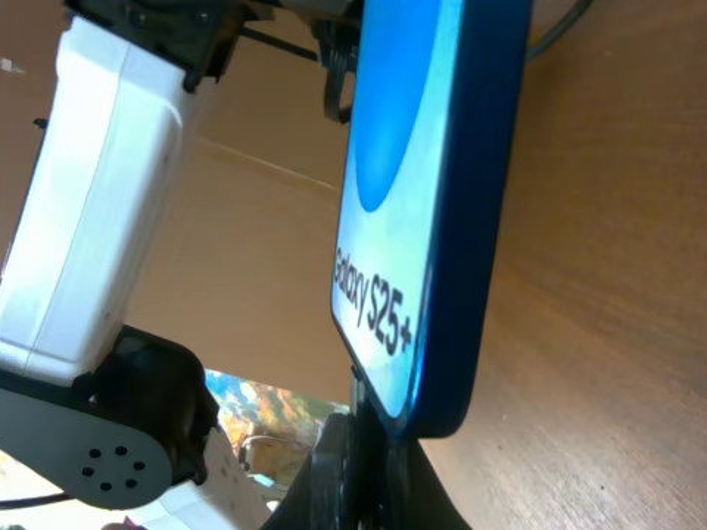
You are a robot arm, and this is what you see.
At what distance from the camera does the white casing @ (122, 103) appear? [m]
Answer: about 0.220m
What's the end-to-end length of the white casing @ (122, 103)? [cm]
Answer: about 17.7cm
